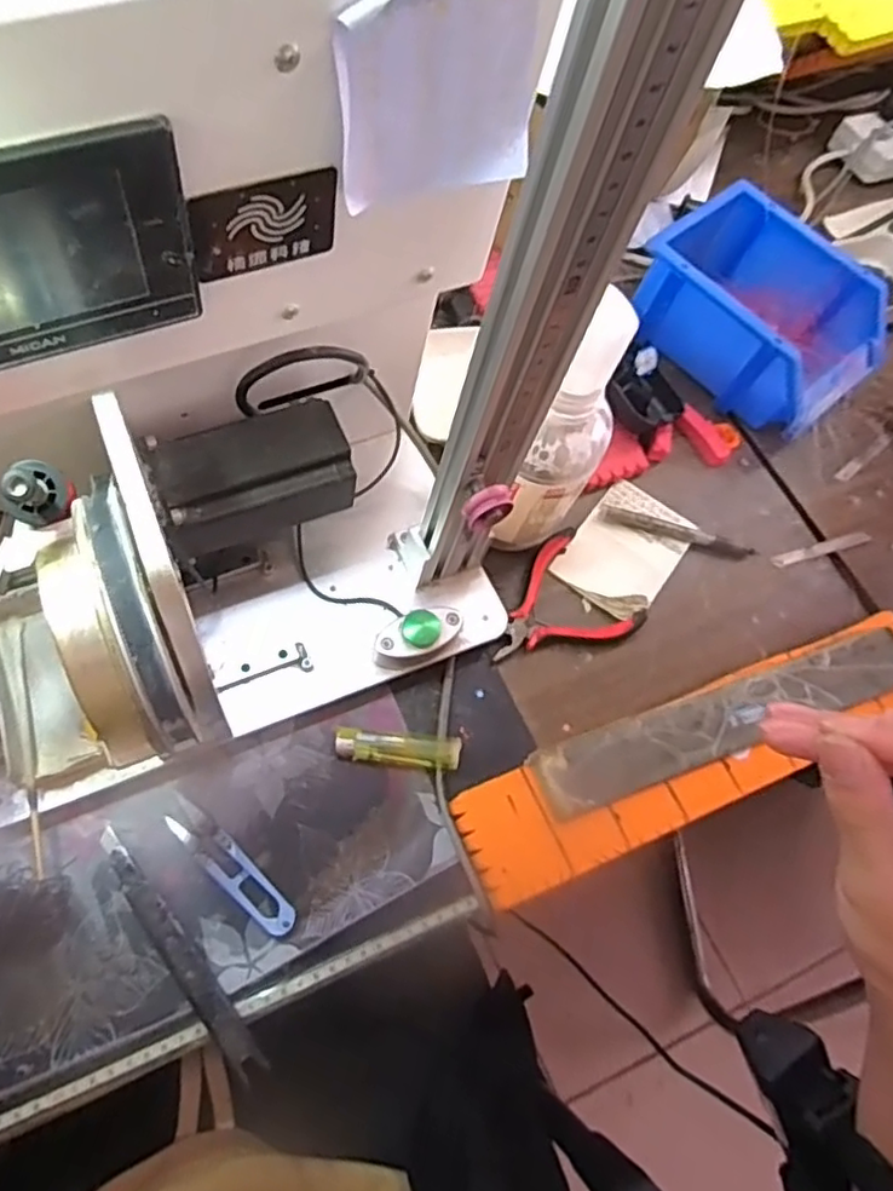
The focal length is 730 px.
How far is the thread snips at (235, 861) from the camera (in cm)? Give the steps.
Edges: (177, 799), (295, 927)
Real span parallel to the image plane ≈ 10.5 cm
Span in the image = √((295 - 177)² + (927 - 799)²) = 174 px
Depth = focal length × real span / span in the image = 730 × 10.5 / 174 = 44.1 cm
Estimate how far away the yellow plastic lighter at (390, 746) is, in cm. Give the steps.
Edges: (333, 743), (461, 755)
Real span parallel to the image plane ≈ 8.3 cm
Span in the image = √((461 - 333)² + (755 - 743)²) = 129 px
Depth = focal length × real span / span in the image = 730 × 8.3 / 129 = 47.0 cm
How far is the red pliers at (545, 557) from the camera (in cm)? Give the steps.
Edges: (508, 616), (647, 616)
Real span parallel to the image plane ≈ 9.8 cm
Span in the image = 647 - 508 = 139 px
Depth = focal length × real span / span in the image = 730 × 9.8 / 139 = 51.5 cm
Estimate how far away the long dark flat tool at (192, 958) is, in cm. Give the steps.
Edges: (102, 831), (255, 1072)
Real span parallel to the image plane ≈ 16.3 cm
Span in the image = √((255 - 102)² + (1072 - 831)²) = 285 px
Depth = focal length × real span / span in the image = 730 × 16.3 / 285 = 41.8 cm
